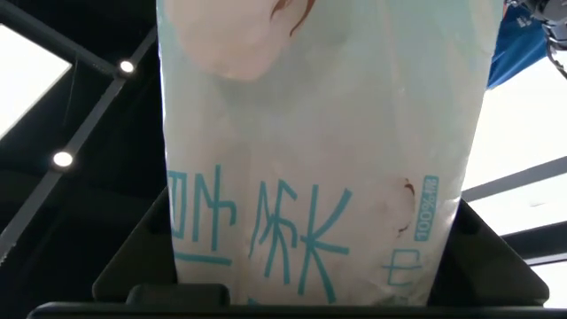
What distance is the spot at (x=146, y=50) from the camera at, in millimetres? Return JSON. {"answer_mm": 3353}
